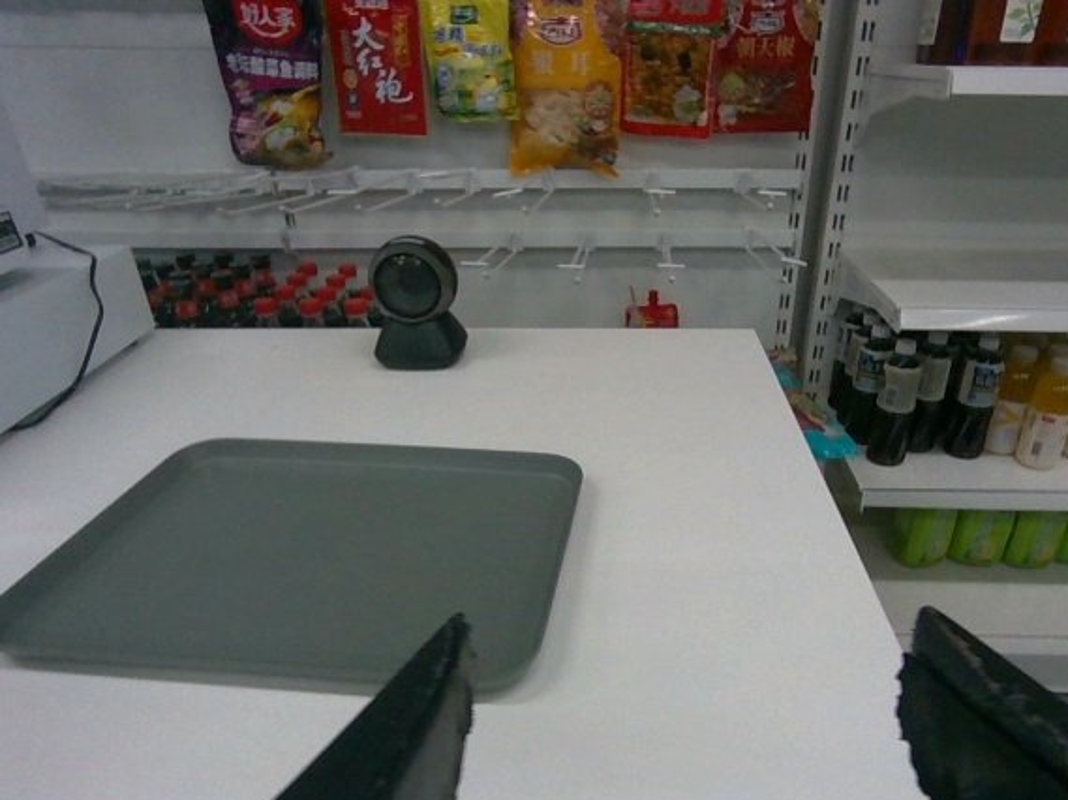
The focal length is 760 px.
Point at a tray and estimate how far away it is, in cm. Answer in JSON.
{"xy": [164, 577], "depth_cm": 49.7}
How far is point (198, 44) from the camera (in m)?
1.150
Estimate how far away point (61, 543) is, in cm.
53.1
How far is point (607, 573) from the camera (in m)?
0.507
